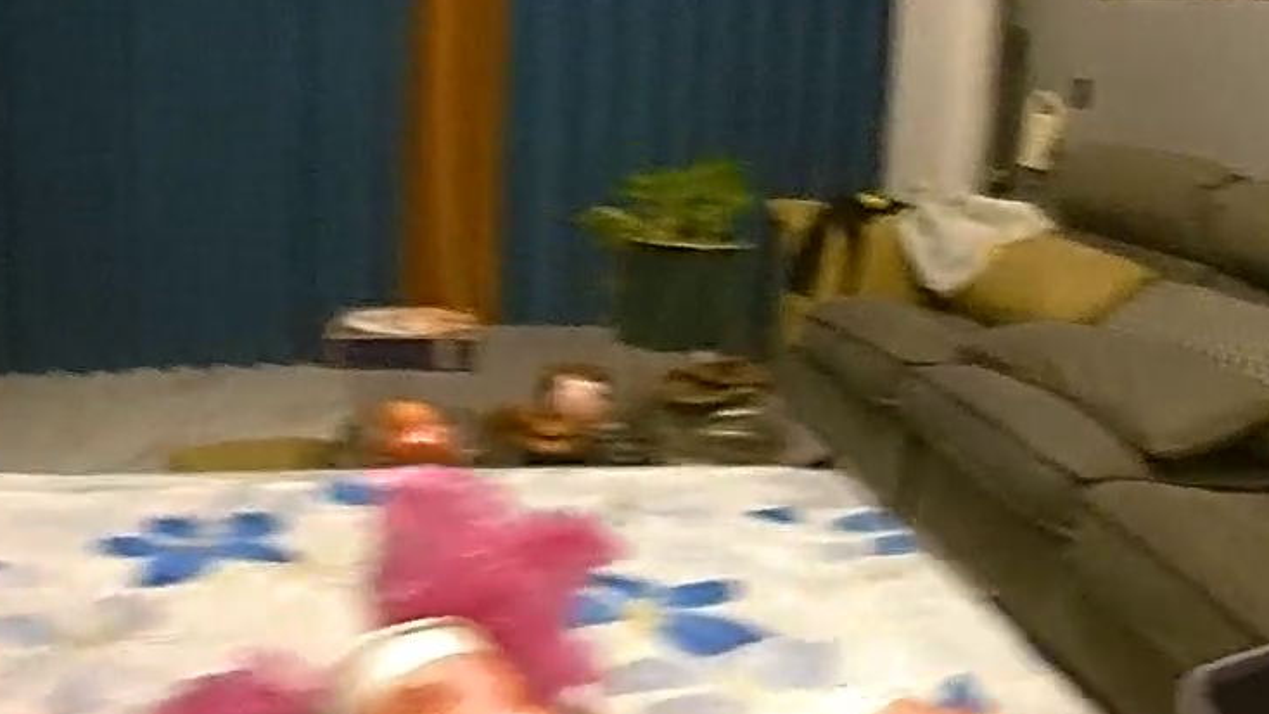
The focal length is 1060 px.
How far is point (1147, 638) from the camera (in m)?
1.310
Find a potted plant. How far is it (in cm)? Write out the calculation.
Location: (676, 244)
Endpoints: (612, 255), (751, 255)
Size in pixels = 751 - 612 = 139 px
Physical size ~ 18.6 cm
Distance from the camera = focal length * physical size / size in pixels = 1060 * 18.6 / 139 = 141.8 cm
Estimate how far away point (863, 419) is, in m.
2.301
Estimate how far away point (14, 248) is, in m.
2.979
